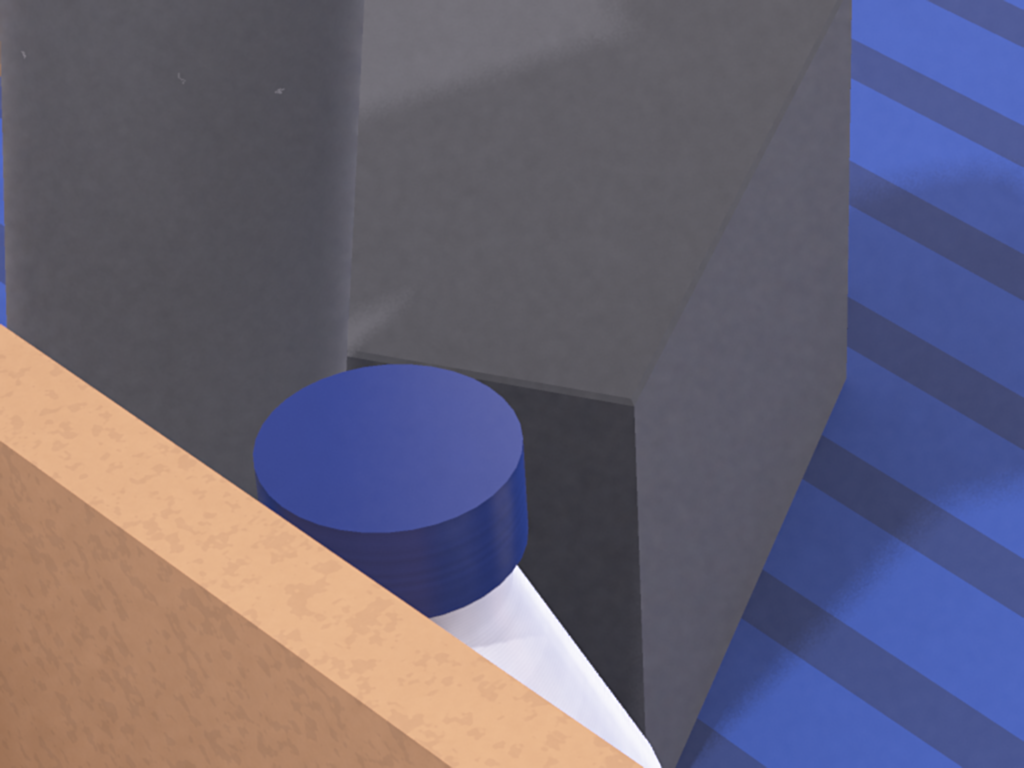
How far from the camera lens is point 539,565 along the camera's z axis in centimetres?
55.8

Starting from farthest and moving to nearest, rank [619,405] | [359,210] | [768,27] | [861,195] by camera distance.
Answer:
1. [861,195]
2. [768,27]
3. [359,210]
4. [619,405]

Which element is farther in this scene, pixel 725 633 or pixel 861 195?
pixel 861 195

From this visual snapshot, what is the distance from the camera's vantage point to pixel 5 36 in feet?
1.368

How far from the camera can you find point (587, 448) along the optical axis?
53.9cm

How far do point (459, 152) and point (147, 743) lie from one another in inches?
10.59

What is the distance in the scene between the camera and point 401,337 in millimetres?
546

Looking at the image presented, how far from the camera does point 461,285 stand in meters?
0.557

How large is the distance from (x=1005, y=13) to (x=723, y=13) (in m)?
0.194

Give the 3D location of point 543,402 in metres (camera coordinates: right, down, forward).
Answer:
(0.005, 0.003, 0.536)

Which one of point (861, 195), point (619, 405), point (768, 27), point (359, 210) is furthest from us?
point (861, 195)

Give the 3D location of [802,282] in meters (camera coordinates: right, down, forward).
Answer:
(0.055, -0.019, 0.632)

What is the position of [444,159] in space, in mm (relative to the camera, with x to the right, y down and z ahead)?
(-12, -39, 587)

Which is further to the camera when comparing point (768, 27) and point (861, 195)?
point (861, 195)

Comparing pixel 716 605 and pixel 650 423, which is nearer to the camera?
pixel 650 423

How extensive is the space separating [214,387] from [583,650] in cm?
15.1

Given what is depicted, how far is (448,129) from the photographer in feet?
1.952

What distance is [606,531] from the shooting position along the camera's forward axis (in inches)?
21.58

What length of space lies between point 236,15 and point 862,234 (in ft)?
1.136

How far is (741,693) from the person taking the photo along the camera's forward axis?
0.614 meters

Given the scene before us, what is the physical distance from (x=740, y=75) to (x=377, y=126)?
0.066 meters

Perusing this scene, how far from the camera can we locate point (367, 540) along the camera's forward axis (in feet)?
1.182

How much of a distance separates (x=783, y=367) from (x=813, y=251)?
0.024 m
